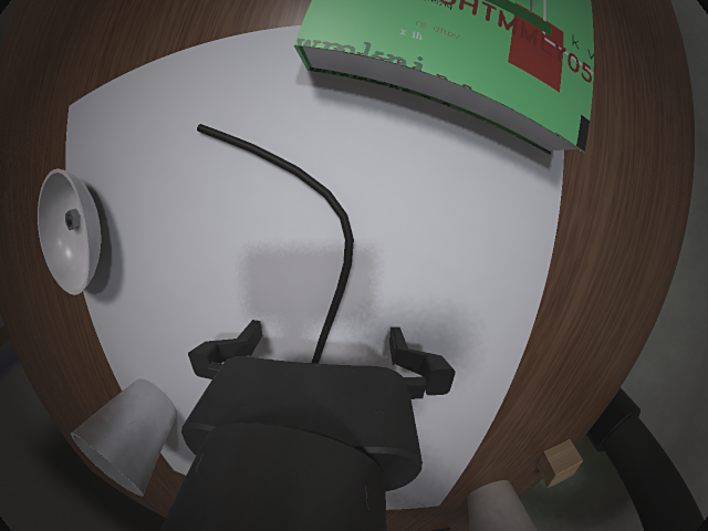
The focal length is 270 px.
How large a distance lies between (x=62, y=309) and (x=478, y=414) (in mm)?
458

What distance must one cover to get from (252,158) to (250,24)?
0.090 meters

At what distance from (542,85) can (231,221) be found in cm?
18.2

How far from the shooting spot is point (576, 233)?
5.53 inches

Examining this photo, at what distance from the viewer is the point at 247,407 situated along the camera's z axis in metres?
0.080

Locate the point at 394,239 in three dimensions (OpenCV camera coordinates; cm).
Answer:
(2.2, -1.4, 14.6)

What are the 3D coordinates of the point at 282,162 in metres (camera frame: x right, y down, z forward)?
(-0.037, -0.054, 0.130)

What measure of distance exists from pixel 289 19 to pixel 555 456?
1.571ft

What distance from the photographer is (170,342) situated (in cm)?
17.6

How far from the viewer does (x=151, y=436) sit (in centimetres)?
15.4

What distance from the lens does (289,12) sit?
106 millimetres

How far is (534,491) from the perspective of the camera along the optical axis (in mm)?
352

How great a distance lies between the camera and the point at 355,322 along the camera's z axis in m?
0.162

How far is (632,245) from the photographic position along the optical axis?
0.456 feet
